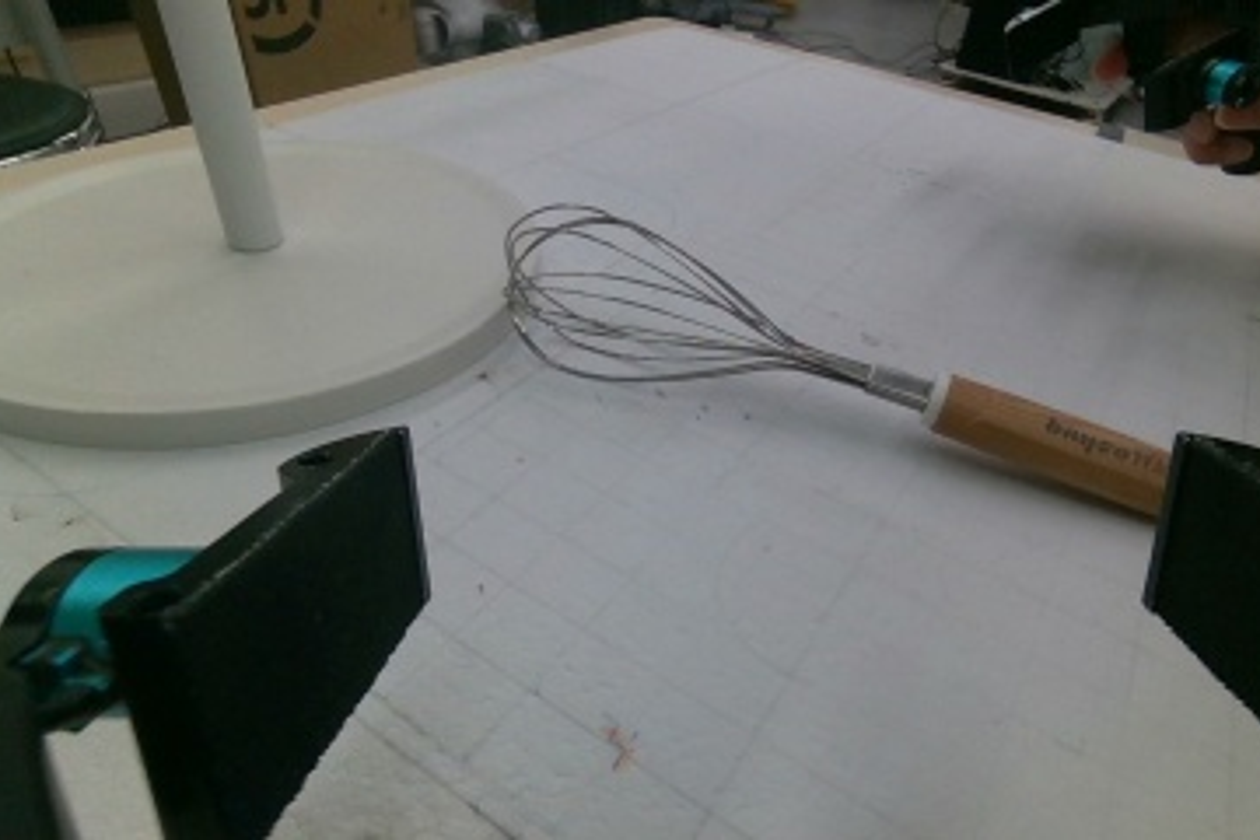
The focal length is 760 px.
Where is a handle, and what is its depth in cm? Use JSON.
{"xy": [1079, 453], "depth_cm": 23.1}
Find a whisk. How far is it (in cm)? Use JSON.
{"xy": [624, 309], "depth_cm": 29.8}
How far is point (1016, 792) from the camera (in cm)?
15.9
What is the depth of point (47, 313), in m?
0.234
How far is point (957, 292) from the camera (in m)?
0.342
